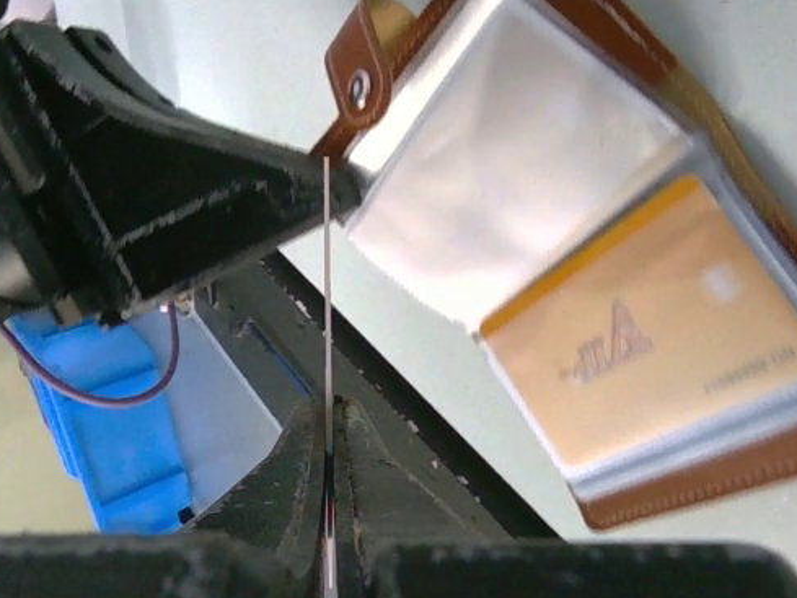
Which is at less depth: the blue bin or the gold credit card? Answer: gold credit card
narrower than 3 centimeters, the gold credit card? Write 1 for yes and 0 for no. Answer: 0
